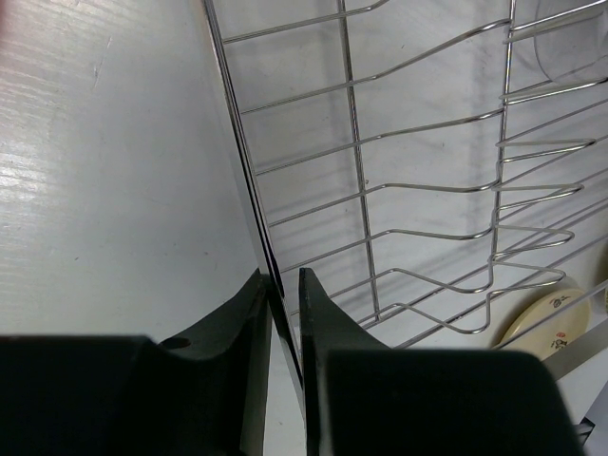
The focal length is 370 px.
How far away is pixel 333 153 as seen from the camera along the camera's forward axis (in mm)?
223

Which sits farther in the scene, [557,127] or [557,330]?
[557,330]

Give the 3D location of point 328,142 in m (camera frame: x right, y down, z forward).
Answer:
(0.015, -0.052, 0.218)

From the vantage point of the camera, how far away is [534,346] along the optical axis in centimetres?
42.0

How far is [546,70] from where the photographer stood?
0.882 feet

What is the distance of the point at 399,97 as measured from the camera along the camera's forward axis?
22.7 cm

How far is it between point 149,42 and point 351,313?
0.218m

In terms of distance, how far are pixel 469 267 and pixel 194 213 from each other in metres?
0.241

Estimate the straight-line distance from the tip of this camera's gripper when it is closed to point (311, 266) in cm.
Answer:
10.1

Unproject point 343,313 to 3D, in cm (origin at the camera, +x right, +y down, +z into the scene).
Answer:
(1.1, 2.2, 9.7)

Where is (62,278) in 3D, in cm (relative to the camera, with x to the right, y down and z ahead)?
(-12.1, 2.4, 18.6)

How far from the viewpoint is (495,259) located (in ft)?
1.090

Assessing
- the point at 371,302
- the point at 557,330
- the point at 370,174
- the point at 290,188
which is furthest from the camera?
the point at 557,330

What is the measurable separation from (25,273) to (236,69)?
0.142 meters

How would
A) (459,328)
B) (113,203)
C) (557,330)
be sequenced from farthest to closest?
(557,330), (459,328), (113,203)

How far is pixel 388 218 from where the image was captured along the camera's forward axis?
261 millimetres

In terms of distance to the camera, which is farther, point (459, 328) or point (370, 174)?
point (459, 328)

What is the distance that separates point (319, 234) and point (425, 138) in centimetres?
9.5

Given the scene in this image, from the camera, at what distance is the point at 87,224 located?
0.181 m

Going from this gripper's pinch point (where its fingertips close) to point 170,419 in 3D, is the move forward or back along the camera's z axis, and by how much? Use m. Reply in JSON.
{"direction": "back", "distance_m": 0.105}

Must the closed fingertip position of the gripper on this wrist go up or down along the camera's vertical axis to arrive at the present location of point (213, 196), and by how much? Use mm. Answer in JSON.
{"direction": "up", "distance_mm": 36}

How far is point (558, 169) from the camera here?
32.1cm

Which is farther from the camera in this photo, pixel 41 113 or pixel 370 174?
pixel 370 174

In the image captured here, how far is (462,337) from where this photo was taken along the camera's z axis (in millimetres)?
361

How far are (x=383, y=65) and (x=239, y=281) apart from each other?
154 mm

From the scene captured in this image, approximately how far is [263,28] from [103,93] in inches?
3.17

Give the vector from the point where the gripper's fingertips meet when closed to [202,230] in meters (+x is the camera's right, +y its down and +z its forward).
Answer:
(-0.050, -0.018, 0.058)
